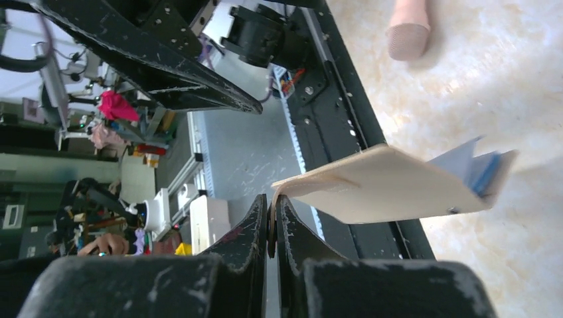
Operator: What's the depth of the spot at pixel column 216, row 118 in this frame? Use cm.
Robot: 81.1 cm
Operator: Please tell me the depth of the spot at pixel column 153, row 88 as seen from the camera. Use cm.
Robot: 19.5 cm
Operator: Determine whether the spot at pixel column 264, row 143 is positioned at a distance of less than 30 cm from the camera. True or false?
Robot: False
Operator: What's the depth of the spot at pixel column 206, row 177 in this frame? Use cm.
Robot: 82.8 cm
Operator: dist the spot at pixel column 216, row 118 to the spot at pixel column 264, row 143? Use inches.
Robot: 10.3 in
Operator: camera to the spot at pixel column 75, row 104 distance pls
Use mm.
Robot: 2648 mm
